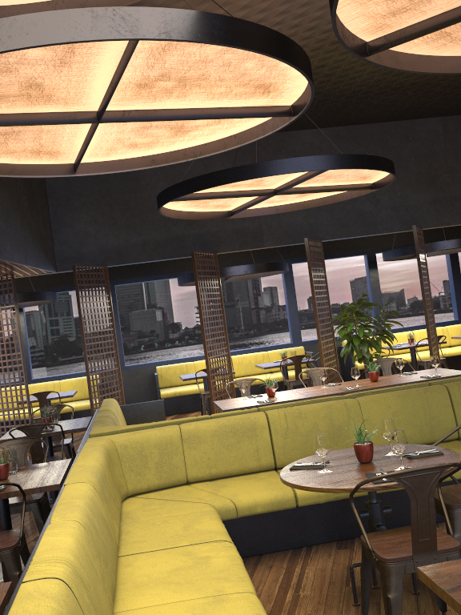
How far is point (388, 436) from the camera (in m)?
4.12
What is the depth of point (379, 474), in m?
3.65
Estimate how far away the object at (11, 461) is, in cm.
511.8
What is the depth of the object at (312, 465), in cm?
411.8
